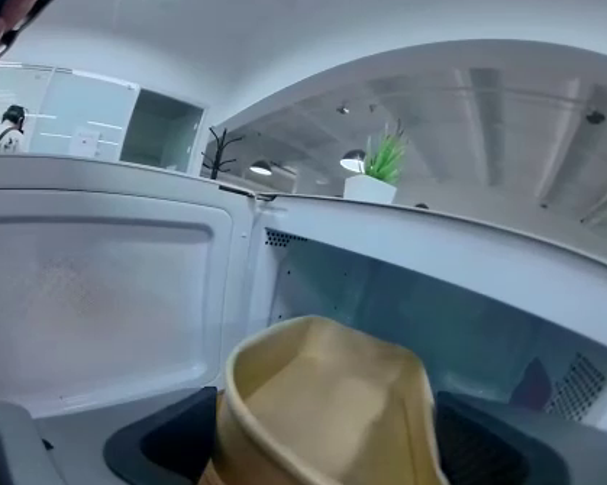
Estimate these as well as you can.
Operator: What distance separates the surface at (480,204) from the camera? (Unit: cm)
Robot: 479.4 centimetres.
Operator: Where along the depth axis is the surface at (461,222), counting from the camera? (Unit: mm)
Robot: 108 millimetres.
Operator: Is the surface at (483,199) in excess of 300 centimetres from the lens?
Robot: Yes.
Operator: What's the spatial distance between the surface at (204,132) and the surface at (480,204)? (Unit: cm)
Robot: 616.1 centimetres.
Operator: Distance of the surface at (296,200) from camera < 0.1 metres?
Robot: No.
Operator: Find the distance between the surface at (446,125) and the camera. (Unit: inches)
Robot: 134.6 inches.
